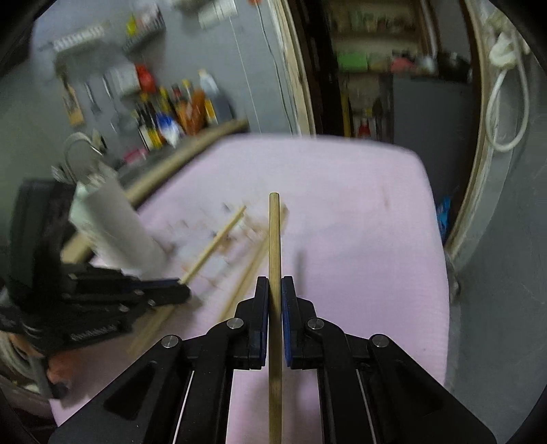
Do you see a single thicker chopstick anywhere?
yes
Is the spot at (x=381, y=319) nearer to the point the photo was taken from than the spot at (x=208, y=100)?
yes
